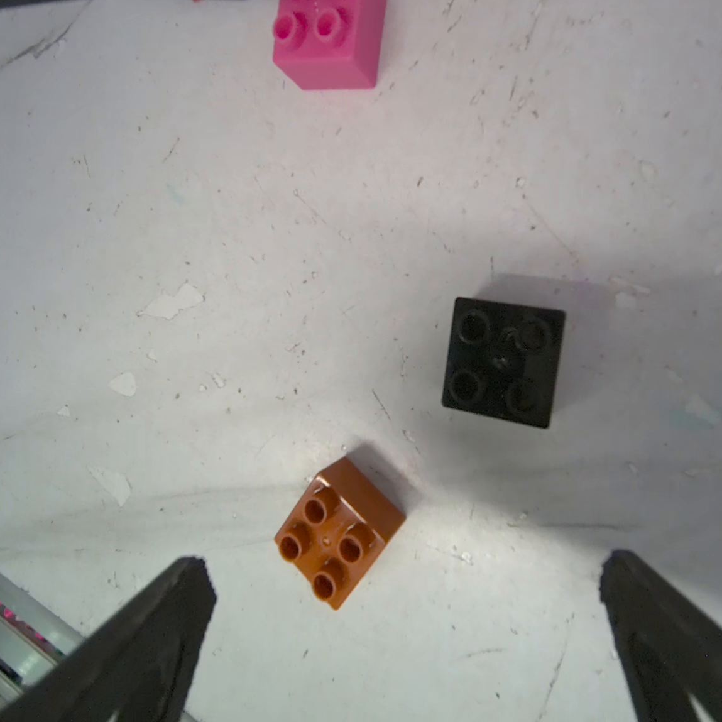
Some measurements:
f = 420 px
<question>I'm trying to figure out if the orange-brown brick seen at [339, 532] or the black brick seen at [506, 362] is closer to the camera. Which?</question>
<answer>The black brick</answer>
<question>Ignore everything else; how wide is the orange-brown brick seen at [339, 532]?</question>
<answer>About 3.1 cm</answer>
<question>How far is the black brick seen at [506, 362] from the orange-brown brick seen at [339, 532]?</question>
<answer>About 7.7 cm</answer>
